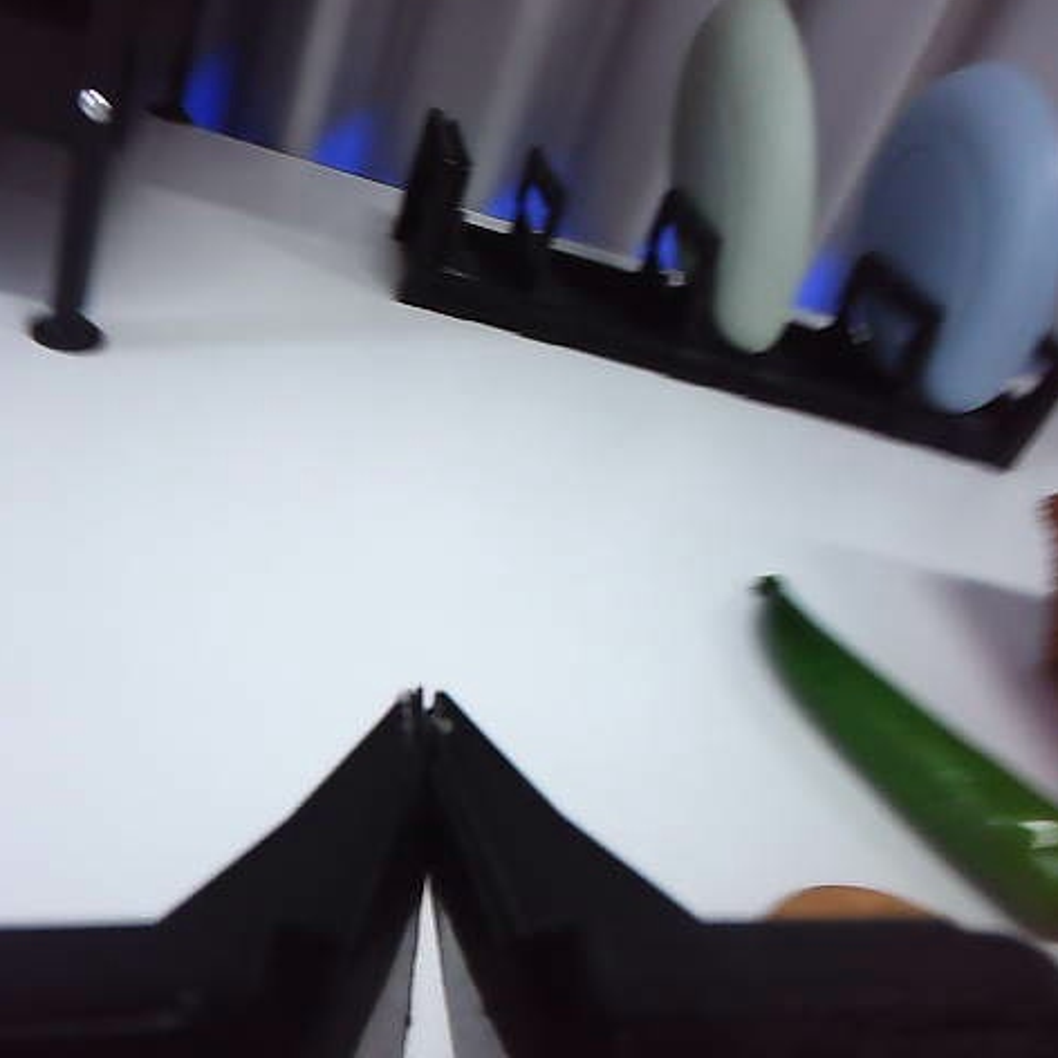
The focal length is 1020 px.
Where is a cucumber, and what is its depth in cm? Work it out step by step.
Location: (924, 756)
Edges: (892, 811), (958, 729)
Span in pixels = √((958 - 892)² + (811 - 729)²) = 105 px
Real span ≈ 3.4 cm
Depth = focal length · real span / span in pixels = 1020 · 3.4 / 105 = 33.0 cm
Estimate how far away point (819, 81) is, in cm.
74.1
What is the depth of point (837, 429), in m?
0.60
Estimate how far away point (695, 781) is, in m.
0.31
